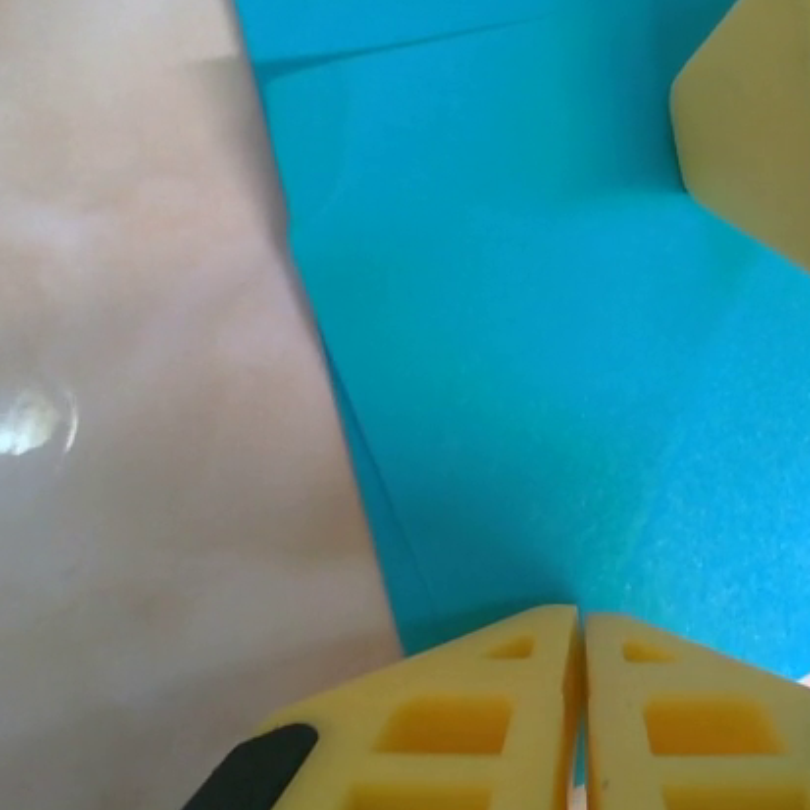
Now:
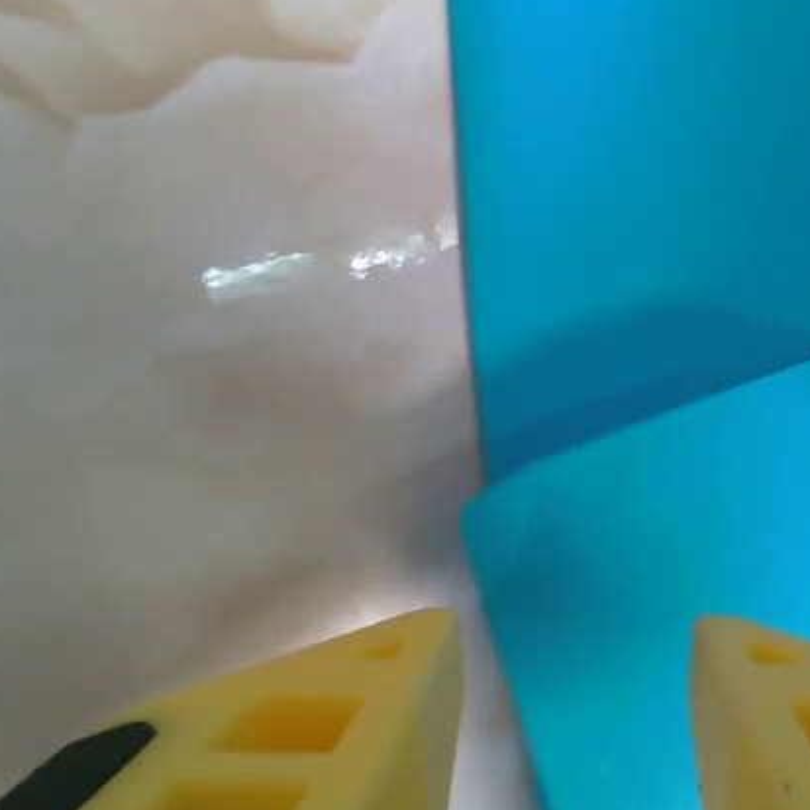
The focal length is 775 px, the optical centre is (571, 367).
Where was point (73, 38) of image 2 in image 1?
out of view
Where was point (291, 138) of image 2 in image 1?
out of view
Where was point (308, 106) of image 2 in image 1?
out of view
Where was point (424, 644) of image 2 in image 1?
on the gripper
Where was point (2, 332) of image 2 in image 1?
out of view
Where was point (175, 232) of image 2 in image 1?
out of view
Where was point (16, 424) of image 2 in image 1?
out of view
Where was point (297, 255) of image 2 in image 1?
out of view
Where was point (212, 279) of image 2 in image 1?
out of view
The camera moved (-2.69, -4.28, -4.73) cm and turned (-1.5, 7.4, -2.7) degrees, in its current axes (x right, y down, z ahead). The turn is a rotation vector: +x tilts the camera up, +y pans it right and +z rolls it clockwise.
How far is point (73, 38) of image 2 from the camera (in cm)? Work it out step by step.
In image 1: out of view, so can't triangulate
Estimated depth ≈ 8.6 cm
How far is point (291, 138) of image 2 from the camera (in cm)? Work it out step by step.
In image 1: out of view, so can't triangulate
Estimated depth ≈ 10.0 cm
